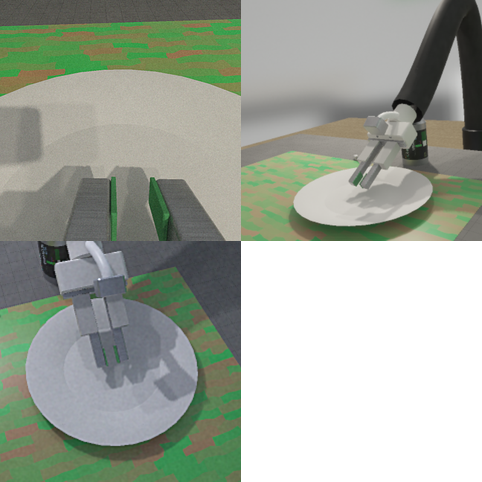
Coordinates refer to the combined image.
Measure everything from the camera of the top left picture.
The camera is separated from the plate located at <107, 137> by 146 mm.
Taking depth into account, the plate located at <107, 137> and pixel <48, 54> are 142 mm apart.
Depth-wise, of pixel <91, 154> and pixel <48, 54>, the nearer is pixel <91, 154>.
From where the picture was taken, pixel <205, 184> is about 123 mm away.
Seen from the camera, pixel <31, 179> lies at a depth of 122 mm.
Pixel <206, 152> is at a depth of 139 mm.
The z-distance from the camera to pixel <36, 194> is 115 mm.
